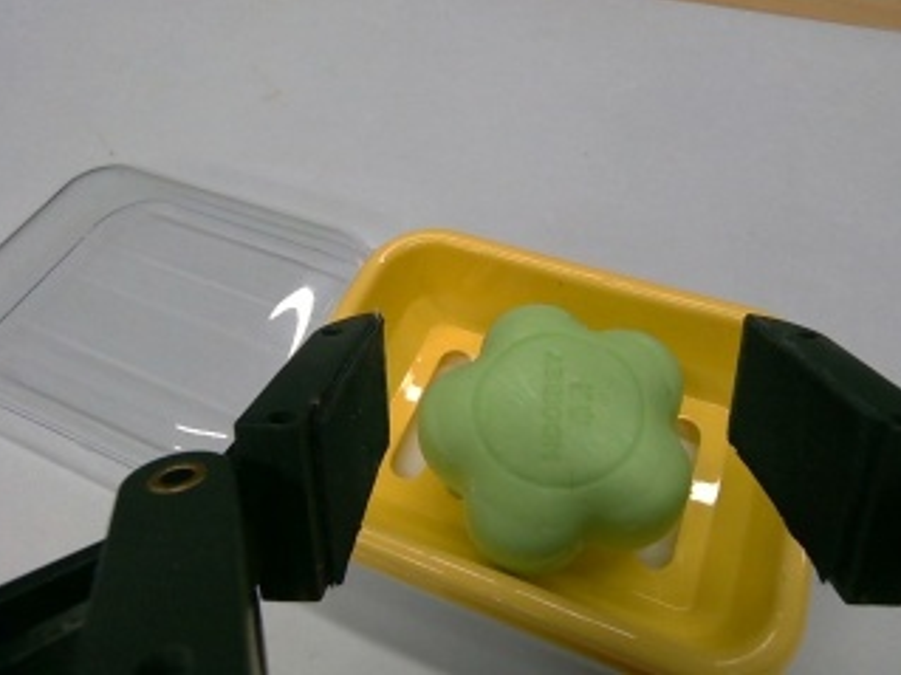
estimated width of the green flower-shaped soap at (552, 444):
0.061 metres
camera range to the green flower-shaped soap at (552, 444):
0.134 metres
